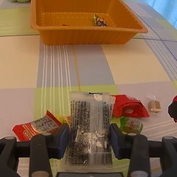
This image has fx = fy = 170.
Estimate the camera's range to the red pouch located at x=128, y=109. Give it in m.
0.262 m.
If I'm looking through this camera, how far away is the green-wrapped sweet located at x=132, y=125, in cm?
24.4 cm.
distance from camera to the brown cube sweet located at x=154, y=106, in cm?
28.4 cm.
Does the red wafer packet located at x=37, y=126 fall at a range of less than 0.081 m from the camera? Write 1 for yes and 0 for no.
0
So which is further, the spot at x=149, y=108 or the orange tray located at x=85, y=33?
The orange tray located at x=85, y=33.
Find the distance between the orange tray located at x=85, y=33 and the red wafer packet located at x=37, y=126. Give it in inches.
8.9 in.
